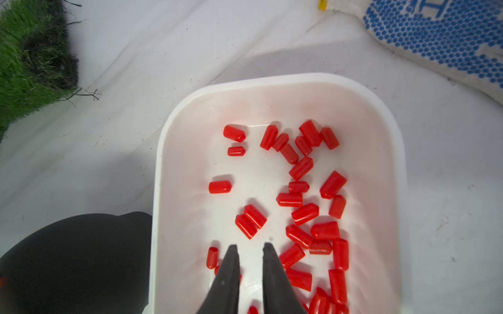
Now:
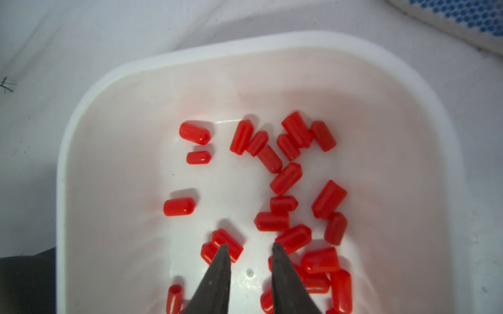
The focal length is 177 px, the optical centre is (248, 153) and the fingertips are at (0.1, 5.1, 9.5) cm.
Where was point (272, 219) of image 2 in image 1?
[289, 198]
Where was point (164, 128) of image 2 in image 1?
[212, 130]
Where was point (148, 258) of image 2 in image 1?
[193, 224]
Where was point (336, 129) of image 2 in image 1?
[339, 133]
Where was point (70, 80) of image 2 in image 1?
[142, 93]
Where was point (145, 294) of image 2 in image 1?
[190, 251]
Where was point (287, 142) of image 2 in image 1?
[302, 142]
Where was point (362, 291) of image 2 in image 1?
[356, 255]
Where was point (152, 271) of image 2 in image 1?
[196, 234]
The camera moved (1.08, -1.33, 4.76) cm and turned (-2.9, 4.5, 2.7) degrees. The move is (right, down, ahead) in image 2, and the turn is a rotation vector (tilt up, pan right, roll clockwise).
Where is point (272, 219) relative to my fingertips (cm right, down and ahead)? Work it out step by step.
In image 1: (289, 198)
Lens distortion: small
With the camera's turn undone = (289, 198) rotated by (2.9, -4.5, -2.7) degrees = (276, 186)
Disparity in y = 186 - 219 = -33 px
Pixels from centre = 186 - 153 = 33 px
Depth = (focal length × move down - pixels from centre × move ahead) / disparity = (177 × (-1.33) - 33 × 4.76) / (-33) = (-235.41 - 157.08) / (-33) = -392.49 / (-33) = 11.9 cm
Right of the camera ≈ 1.6 cm
Down from the camera ≈ 4.2 cm
From the fingertips = (right, down, depth) - fingertips = (1.6, 4.2, 11.9) - (0.1, 5.1, 9.5) = (1.5, -0.9, 2.4) cm
Between the fingers? no
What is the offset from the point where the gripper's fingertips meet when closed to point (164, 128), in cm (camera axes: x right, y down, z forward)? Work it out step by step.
In image 1: (212, 130)
Lens distortion: small
With the camera's turn undone = (212, 130) rotated by (2.9, -4.5, -2.7) degrees = (196, 122)
Disparity in x = 196 - 164 = 32 px
Pixels from centre = 196 - 248 = -52 px
Depth = (focal length × move right - pixels from centre × move ahead) / disparity = (177 × 1.08 - (-52) × 4.76) / 32 = (191.16 - (-247.52)) / 32 = 438.68 / 32 = 13.7 cm
Right of the camera = (x - centre x) × depth / focal length = (164 - 248) × 13.7 / 177 = -6.5 cm
Down from the camera = (y - centre y) × depth / focal length = (128 - 153) × 13.7 / 177 = -1.9 cm
From the fingertips = (right, down, depth) - fingertips = (-6.5, -1.9, 13.7) - (0.1, 5.1, 9.5) = (-6.6, -7.0, 4.2) cm
Between the fingers? no
